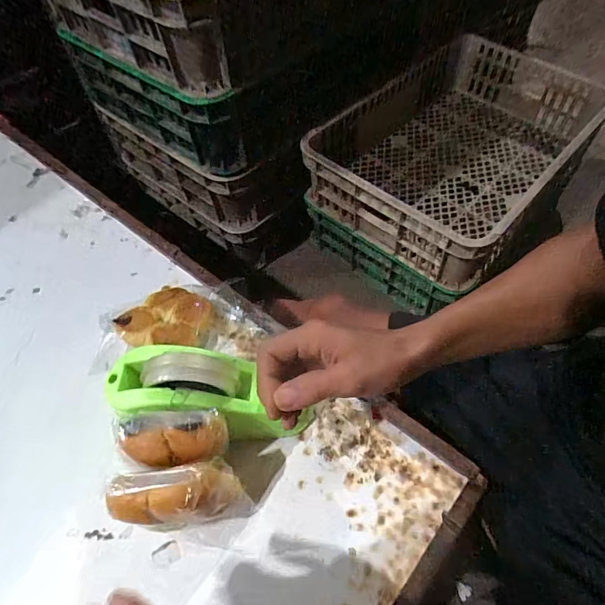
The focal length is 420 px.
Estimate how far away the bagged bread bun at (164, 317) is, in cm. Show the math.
Edges: (113, 319), (216, 318)
Actual size ≈ 13.6 cm
Apparent size = √((216 - 113)² + (319 - 318)²) = 103 px
Distance from the camera = focal length × actual size / apparent size = 420 × 13.6 / 103 = 55.5 cm
